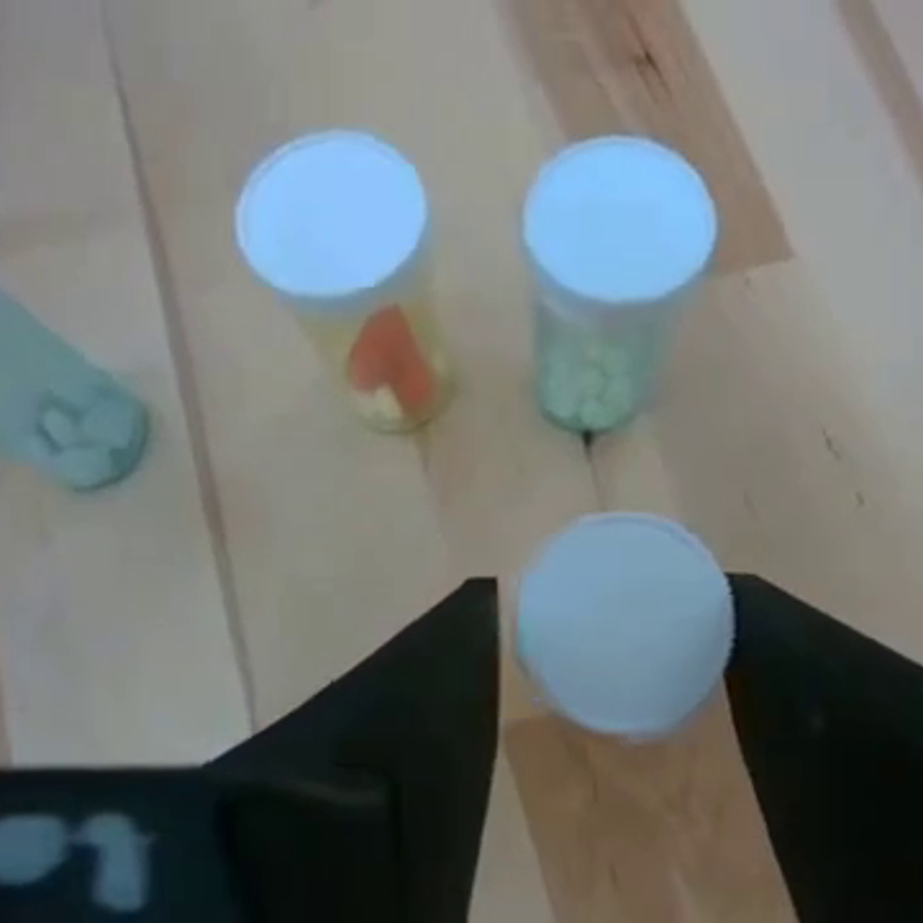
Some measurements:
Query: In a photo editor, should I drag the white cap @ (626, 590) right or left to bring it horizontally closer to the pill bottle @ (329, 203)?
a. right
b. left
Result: b. left
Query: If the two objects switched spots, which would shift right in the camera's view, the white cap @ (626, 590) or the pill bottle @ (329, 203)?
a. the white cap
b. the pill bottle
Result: b. the pill bottle
